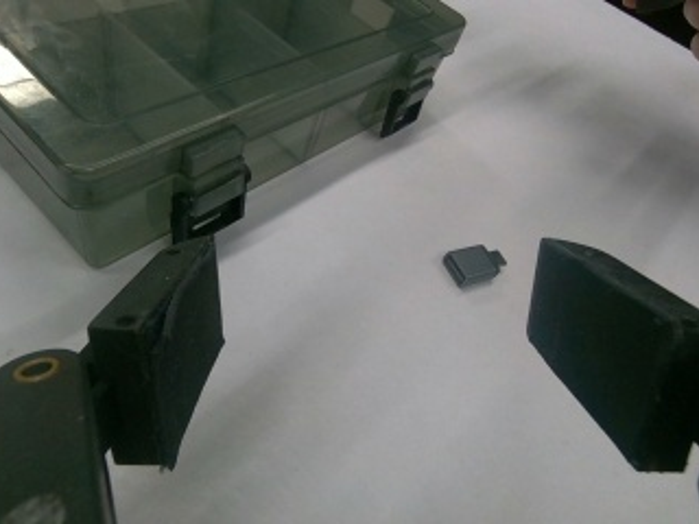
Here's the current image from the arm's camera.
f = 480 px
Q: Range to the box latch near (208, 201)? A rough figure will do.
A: 14cm
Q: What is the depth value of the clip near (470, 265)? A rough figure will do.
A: 19cm
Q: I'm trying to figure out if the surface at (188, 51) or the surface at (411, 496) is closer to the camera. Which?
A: the surface at (411, 496)
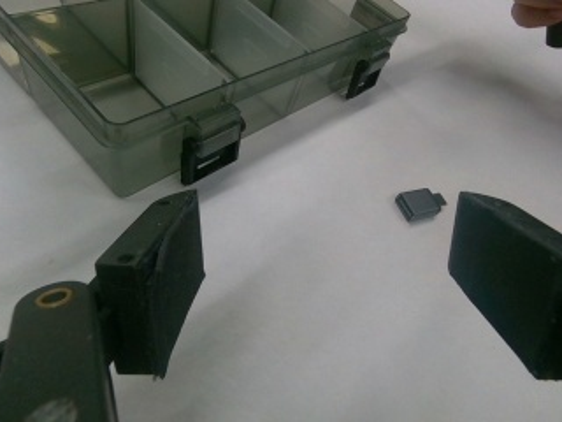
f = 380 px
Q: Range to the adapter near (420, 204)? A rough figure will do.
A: 19cm
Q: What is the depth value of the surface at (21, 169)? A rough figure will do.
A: 15cm
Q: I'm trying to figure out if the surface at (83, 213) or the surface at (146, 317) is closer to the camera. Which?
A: the surface at (146, 317)
